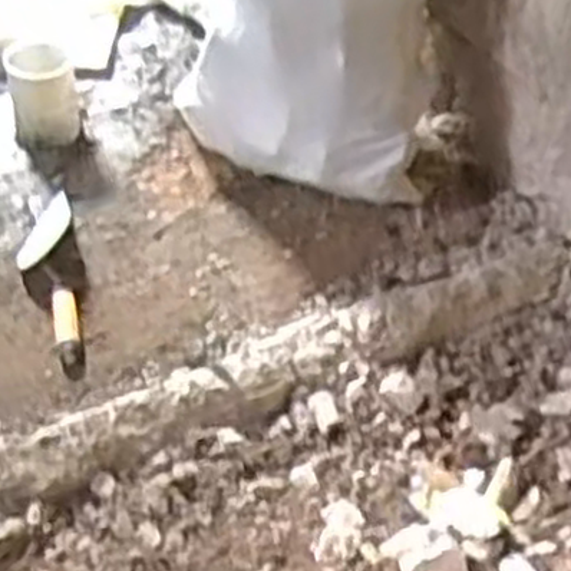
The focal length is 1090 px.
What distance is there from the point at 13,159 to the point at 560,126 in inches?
26.47

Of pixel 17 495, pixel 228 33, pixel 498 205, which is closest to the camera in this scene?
pixel 17 495

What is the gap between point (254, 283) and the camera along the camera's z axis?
1.298 metres

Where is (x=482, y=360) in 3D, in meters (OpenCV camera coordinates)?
(0.224, 0.087, 1.270)

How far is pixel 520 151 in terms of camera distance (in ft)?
4.508

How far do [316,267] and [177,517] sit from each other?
377 millimetres

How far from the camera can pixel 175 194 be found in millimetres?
1382

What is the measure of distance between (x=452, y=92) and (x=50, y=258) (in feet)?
1.848

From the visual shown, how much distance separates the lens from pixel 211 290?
1284 mm

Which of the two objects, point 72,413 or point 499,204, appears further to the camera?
point 499,204

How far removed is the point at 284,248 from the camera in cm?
134.4

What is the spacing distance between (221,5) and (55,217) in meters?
0.318

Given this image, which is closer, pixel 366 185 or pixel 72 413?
pixel 72 413

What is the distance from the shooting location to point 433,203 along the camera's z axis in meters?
1.399

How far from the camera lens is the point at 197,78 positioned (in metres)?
1.351

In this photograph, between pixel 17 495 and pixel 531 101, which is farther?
pixel 531 101

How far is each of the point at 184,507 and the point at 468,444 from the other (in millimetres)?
311

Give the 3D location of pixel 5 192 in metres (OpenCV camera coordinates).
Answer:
(-0.350, -0.115, 1.342)

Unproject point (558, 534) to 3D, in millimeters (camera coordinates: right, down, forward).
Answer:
(266, 244, 1086)

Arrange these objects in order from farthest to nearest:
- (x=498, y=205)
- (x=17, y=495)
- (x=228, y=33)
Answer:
(x=498, y=205) → (x=228, y=33) → (x=17, y=495)

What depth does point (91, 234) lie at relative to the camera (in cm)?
130.7

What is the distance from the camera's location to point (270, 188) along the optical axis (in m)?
1.407
